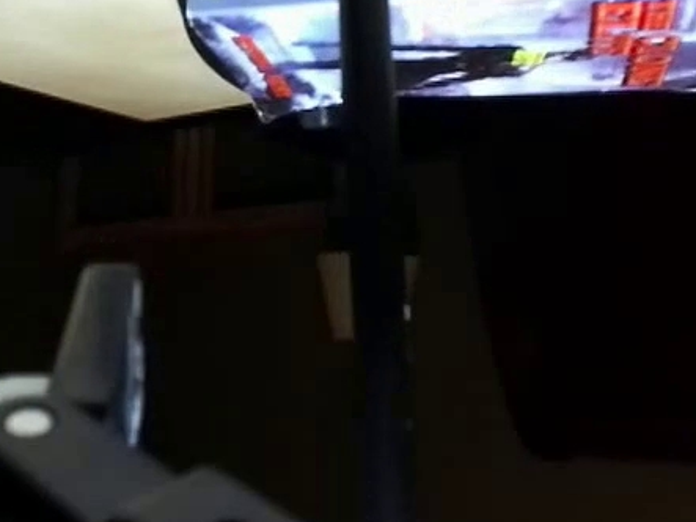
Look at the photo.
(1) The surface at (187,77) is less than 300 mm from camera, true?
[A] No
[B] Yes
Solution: A
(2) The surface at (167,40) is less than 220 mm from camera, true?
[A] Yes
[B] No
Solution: B
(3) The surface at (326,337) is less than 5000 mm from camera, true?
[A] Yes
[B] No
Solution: A
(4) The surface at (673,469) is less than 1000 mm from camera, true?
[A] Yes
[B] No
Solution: B
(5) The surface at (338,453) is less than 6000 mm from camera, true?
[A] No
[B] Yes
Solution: B
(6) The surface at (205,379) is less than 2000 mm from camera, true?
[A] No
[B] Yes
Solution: A
